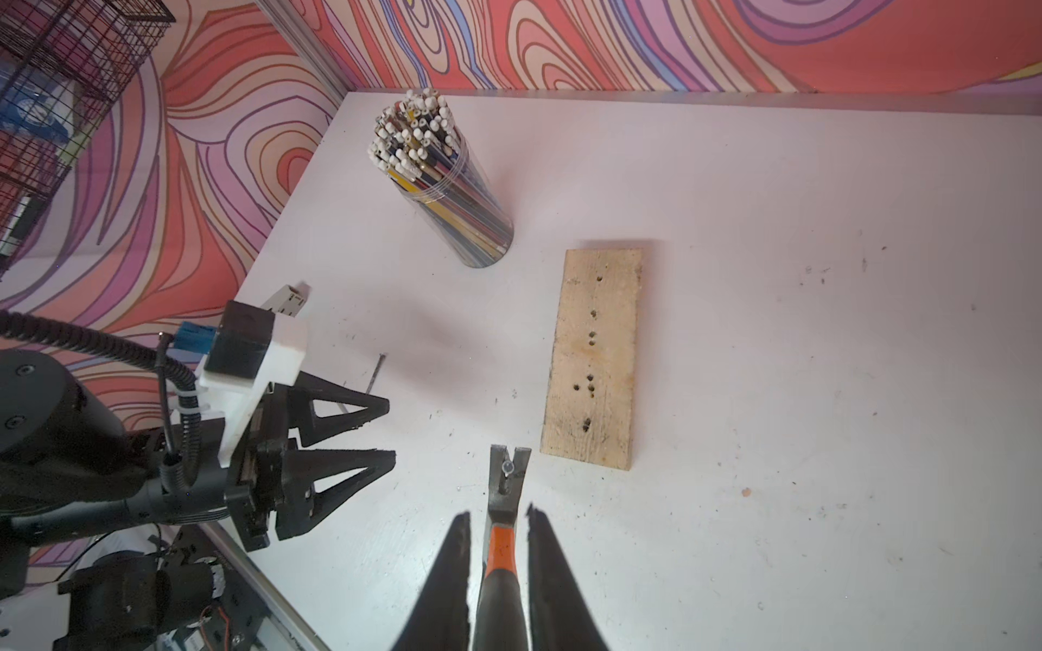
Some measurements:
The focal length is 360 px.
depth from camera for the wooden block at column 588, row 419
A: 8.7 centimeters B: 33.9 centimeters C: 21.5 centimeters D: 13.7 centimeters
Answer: B: 33.9 centimeters
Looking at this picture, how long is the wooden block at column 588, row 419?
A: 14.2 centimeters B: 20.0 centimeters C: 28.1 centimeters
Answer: B: 20.0 centimeters
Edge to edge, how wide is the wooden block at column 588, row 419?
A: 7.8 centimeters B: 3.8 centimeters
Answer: A: 7.8 centimeters
